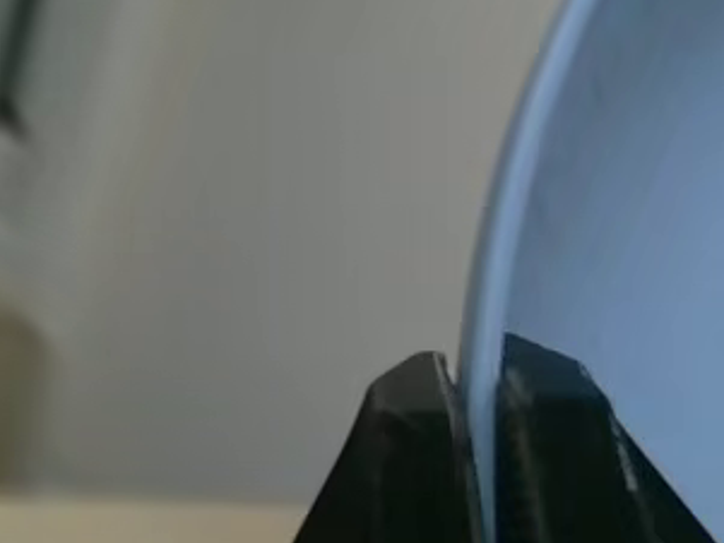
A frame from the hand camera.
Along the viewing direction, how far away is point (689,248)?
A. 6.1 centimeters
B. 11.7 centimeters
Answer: B. 11.7 centimeters
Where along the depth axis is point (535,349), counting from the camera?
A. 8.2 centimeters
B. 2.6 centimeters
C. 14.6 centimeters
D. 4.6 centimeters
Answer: A. 8.2 centimeters
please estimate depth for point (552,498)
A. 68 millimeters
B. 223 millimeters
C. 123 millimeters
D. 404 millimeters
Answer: A. 68 millimeters
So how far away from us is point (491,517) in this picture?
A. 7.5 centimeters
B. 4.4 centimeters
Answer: A. 7.5 centimeters
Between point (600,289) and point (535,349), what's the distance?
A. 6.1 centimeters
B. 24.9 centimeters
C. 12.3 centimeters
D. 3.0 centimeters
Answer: D. 3.0 centimeters
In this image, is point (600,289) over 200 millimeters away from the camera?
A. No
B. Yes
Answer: A. No
